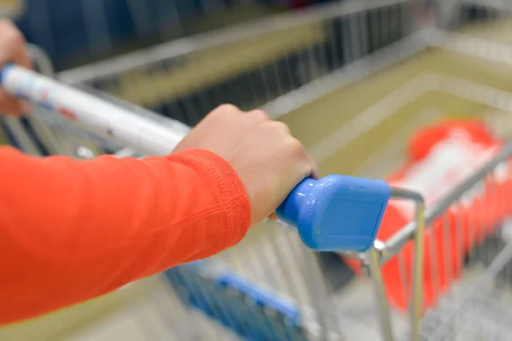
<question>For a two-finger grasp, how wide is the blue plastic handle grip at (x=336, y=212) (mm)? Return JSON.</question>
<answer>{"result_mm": 59}</answer>
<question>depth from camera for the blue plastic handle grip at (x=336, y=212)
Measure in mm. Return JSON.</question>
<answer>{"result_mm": 605}</answer>
